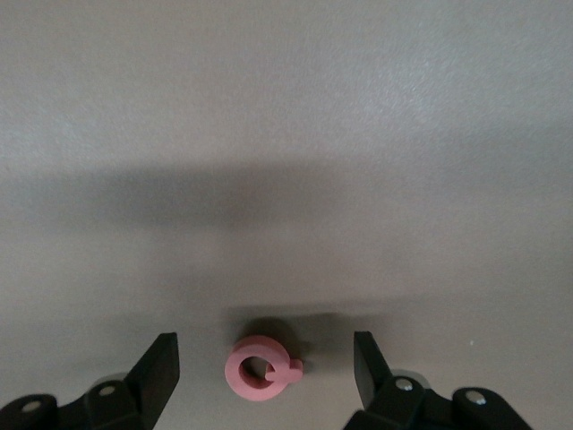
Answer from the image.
Prompt: depth of the spot at (x=509, y=15)
Use inches. Roughly is fine. Answer in a sentence.
Response: The range from the camera to the spot at (x=509, y=15) is 6 in.

Prompt: Between the spot at (x=133, y=77) and the spot at (x=32, y=215), what's the distance in inches? Roughly is fine. Answer in a sentence.
Response: The spot at (x=133, y=77) and the spot at (x=32, y=215) sit about 3 in from each other.

Prompt: Can you tell how far the spot at (x=133, y=77) is from the camera in inches? Roughly is fine. Answer in a sentence.
Response: From where the picture was taken, the spot at (x=133, y=77) is about 6 in away.

Prompt: Need depth of the spot at (x=32, y=215) from the camera. Use inches. Roughly is fine. Answer in a sentence.
Response: Relative to the camera, the spot at (x=32, y=215) sits at a depth of 7 in.

Prompt: camera to the spot at (x=198, y=382) distance pls
Use inches. Roughly is fine. Answer in a sentence.
Response: Measured from the camera, the spot at (x=198, y=382) is 7 in away.

Prompt: Can you tell me which is farther away, the spot at (x=442, y=379) or the spot at (x=306, y=75)? Answer in a sentence.
Response: Seen from the camera, of the spot at (x=442, y=379) and the spot at (x=306, y=75) the further one is the spot at (x=442, y=379).

Prompt: Range to the spot at (x=361, y=351) in inches? Roughly is fine. Answer in a sentence.
Response: From the lens, the spot at (x=361, y=351) is about 5 in away.

